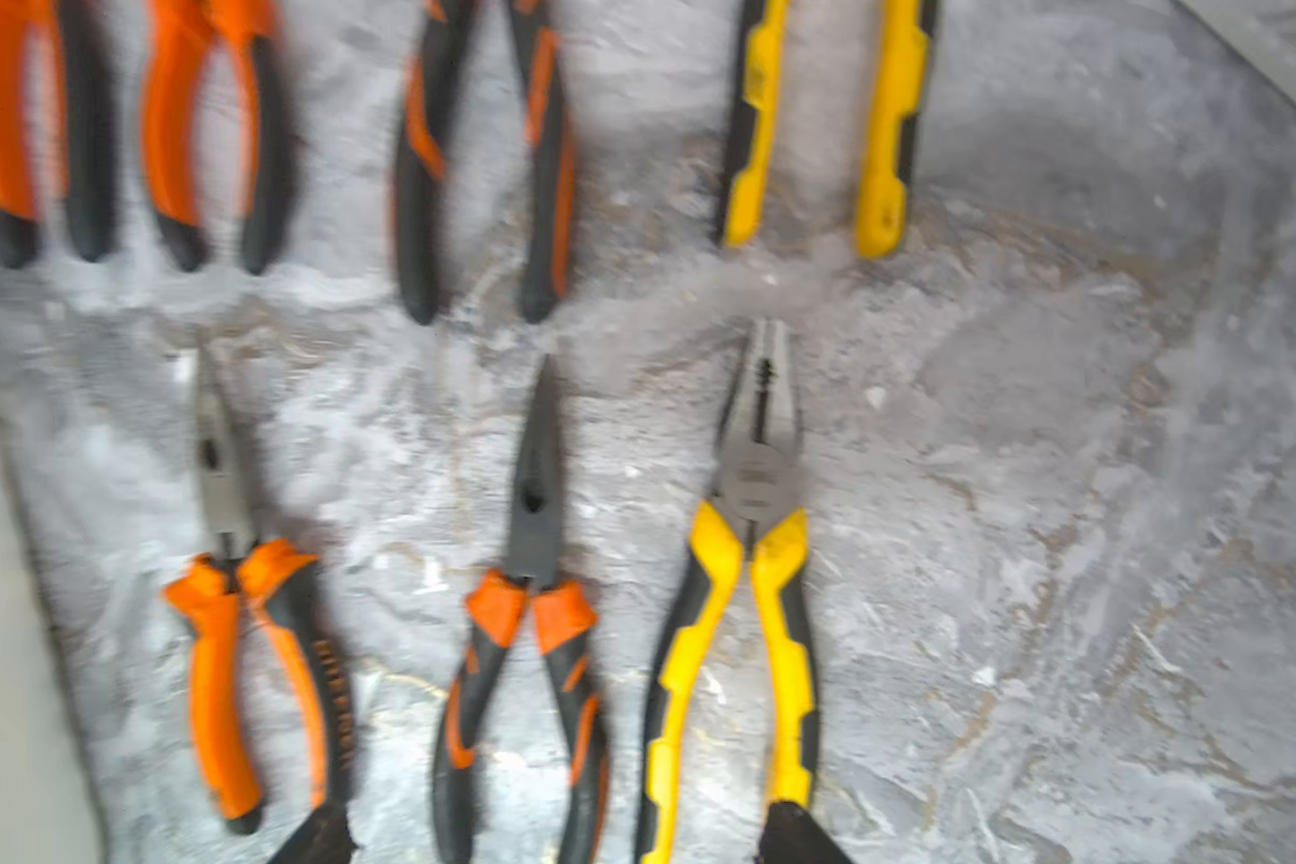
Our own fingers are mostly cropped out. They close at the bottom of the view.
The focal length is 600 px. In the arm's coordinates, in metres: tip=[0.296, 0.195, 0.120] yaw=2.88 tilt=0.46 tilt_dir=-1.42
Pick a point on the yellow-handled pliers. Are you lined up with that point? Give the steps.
Yellow-handled pliers: pixel (748, 521)
Going straight down, the gripper lands at: (633, 644)
Gap right in the picture ≈ 0.035 m
Gap up in the picture ≈ 0.040 m
Picture right, in the arm's axes = (cos(yaw), sin(yaw)) = (cos(2.88), sin(2.88)) = (-0.966, 0.259)
Picture up, in the arm's axes = (-sin(yaw), cos(yaw)) = (-0.259, -0.966)
Move = gap right × picture right + gap up × picture up = 0.035 × (-0.966, 0.259) + 0.040 × (-0.259, -0.966) = (-0.044, -0.030) m
Goal = tip + move = (0.296, 0.195) + (-0.044, -0.030) = (0.252, 0.165) m
Distance to move = √((-0.044)² + (-0.030)²) = 0.053 m
Lined up (within 0.02 m)? 0.053 ≥ 0.02, so no
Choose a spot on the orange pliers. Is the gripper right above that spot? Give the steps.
Orange pliers: pixel (247, 569)
Going straight down, the gripper lands at: (633, 644)
Gap right in the picture ≈ -0.130 m
Gap up in the picture ≈ 0.021 m
Picture right, in the arm's axes = (cos(yaw), sin(yaw)) = (cos(2.88), sin(2.88)) = (-0.966, 0.259)
Picture up, in the arm's axes = (-sin(yaw), cos(yaw)) = (-0.259, -0.966)
Move = gap right × picture right + gap up × picture up = -0.130 × (-0.966, 0.259) + 0.021 × (-0.259, -0.966) = (0.120, -0.054) m
Goal = tip + move = (0.296, 0.195) + (0.120, -0.054) = (0.416, 0.141) m
Distance to move = √(0.120² + (-0.054)²) = 0.132 m
Lined up (within 0.02 m)? 0.132 ≥ 0.02, so no
